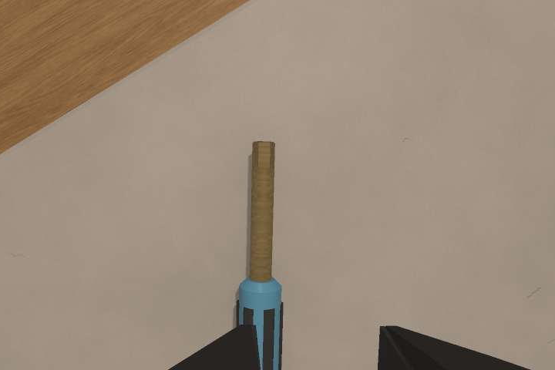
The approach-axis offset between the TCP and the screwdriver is 6.6 cm.
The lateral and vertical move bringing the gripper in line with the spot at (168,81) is 4.9 cm to the left and 7.7 cm up.
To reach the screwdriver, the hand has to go left.
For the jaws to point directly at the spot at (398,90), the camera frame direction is up.
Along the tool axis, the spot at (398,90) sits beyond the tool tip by 8.3 cm.
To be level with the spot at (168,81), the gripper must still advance 8.1 cm.
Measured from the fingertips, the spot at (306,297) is 8.4 cm away.
